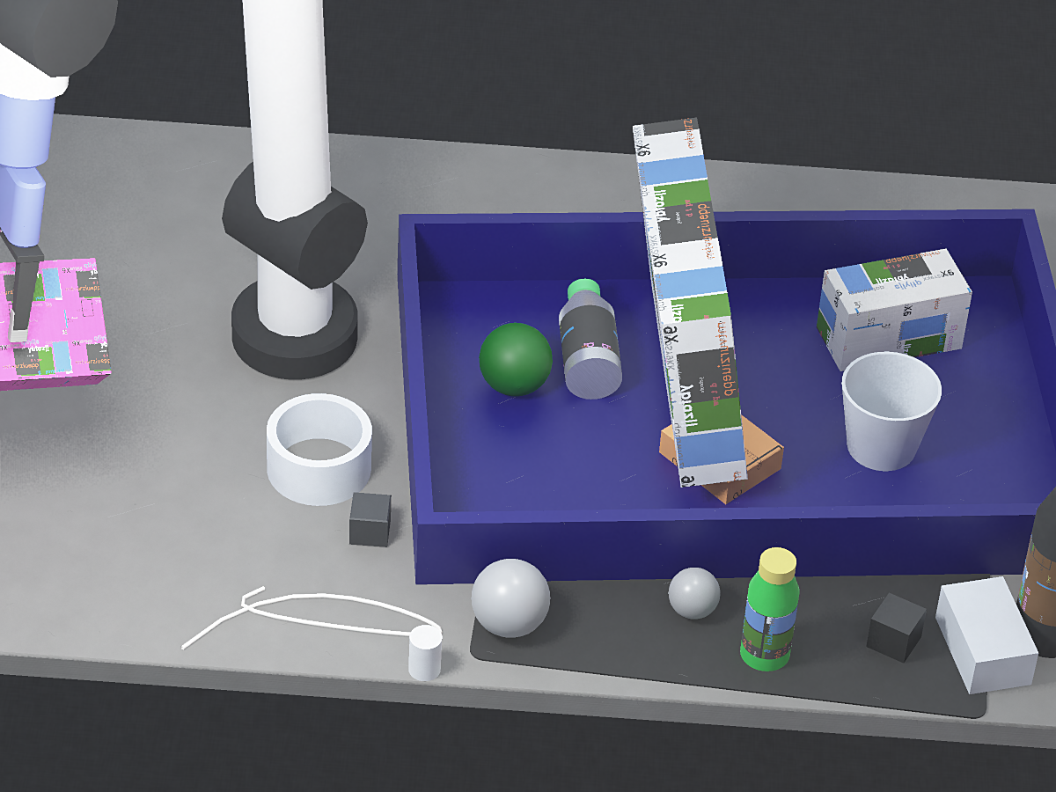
Question: Estimate the true distance between the ball located at <694, 593> and the point at <666, 518>. Measure in cm. Leave out the unit.
Answer: 7

Question: Estimate the true distance between the point at <3, 234> and the point at <953, 386>. Measure in cm. Leave out the unit.
Answer: 92

Question: Estimate the true distance between the point at <437, 493> and the point at <818, 333>. Measure in cm. Leave out the unit.
Answer: 42

Question: Estimate the true distance between the point at <2, 253> and the point at <255, 69>. Measure in cm. Leave out the unit.
Answer: 45

Question: Give me the depth of the ball located at <694, 593>. Measure in cm. Leave out the unit.
Answer: 290

Question: Quick one: depth of the point at <953, 386> (cm)? Leave out the unit.
Answer: 315

Question: What depth would a depth sensor at the camera report for the point at <255, 69> (cm)? Leave out the unit.
Answer: 290

